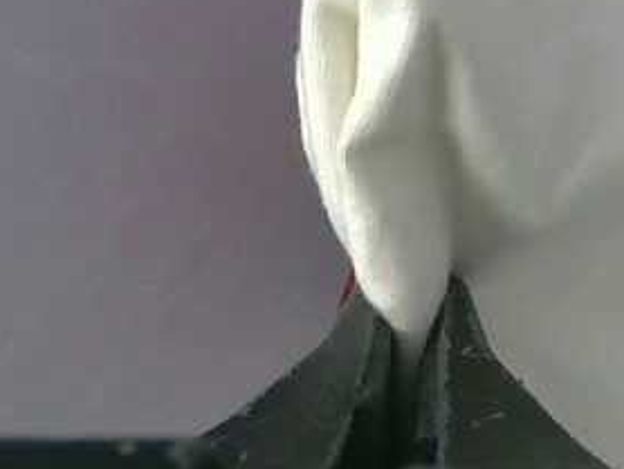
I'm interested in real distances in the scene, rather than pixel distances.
Prompt: distance from the point at (593, 75) to the point at (328, 50)? A rough figure will do.
Response: That's roughly 2 inches.

Prompt: Find the depth of the point at (167, 295). A rough figure will do.
Response: About 18 inches from the camera.

Prompt: As seen in the photo, which lies farther from the camera: the point at (63, 209) or the point at (328, 50)?
Response: The point at (63, 209) sits farther back.

Prompt: Between the point at (593, 75) and the point at (239, 344), which is nearer the lens?
Response: Looks like the point at (593, 75).

Prompt: Work out how far the point at (485, 425) is from the camera's viewpoint. A rough figure will do.
Response: About 3 inches from the camera.

Prompt: Can you tell how far the point at (48, 355) is from the camera? A rough figure will do.
Response: Its depth is about 17 inches.

Prompt: Report the point-to-point distance between the point at (485, 425) and the point at (167, 295). A rough figure will do.
Response: That's roughly 15 inches.

